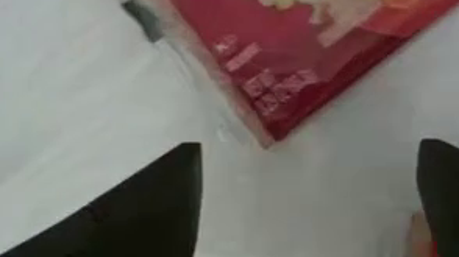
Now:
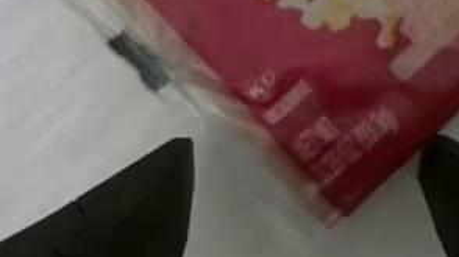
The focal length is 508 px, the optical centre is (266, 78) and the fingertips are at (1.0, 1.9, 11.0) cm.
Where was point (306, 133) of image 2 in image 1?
[254, 79]
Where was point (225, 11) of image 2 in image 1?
out of view
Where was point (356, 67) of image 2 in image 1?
[293, 36]
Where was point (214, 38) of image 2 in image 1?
[197, 7]
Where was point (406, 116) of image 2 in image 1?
[323, 73]
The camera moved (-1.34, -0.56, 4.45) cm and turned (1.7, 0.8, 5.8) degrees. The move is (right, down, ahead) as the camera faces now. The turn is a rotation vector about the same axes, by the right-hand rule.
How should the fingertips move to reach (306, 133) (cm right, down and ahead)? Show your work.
In image 1: (254, 79)
Lens distortion: small
Without the rotation = (254, 79) rotated by (-1.7, -0.8, -5.8) degrees = (248, 96)
Shift in x = 248 - 306 = -58 px
Pixels from centre = 248 - 266 = -18 px
Depth = (focal length * move right - pixels from centre * move ahead) / shift = (508 * (-1.34) - (-18) * 4.45) / (-58) = (-680.72 - (-80.1)) / (-58) = -600.62 / (-58) = 10.4 cm
Right of the camera = (x - centre x) * depth / focal length = (306 - 266) * 10.4 / 508 = 0.8 cm
Down from the camera = (y - centre y) * depth / focal length = (133 - 78) * 10.4 / 508 = 1.1 cm
From the fingertips = (right, down, depth) - fingertips = (0.8, 1.1, 10.4) - (1.0, 1.9, 11.0) = (-0.2, -0.8, -0.6) cm
If I closed now, would that point be between the fingertips? yes
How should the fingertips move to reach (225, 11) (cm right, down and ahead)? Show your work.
In image 1: out of view, so can't triangulate
Depth by eye: about 10.4 cm
Right of the camera = (x - centre x) * depth / focal length = (225 - 266) * 10.4 / 508 = -0.8 cm
Down from the camera = (y - centre y) * depth / focal length = (11 - 78) * 10.4 / 508 = -1.4 cm
From the fingertips = (right, down, depth) - fingertips = (-0.8, -1.4, 10.4) - (1.0, 1.9, 11.0) = (-1.8, -3.3, -0.6) cm
If I closed now, would that point be between the fingertips? no
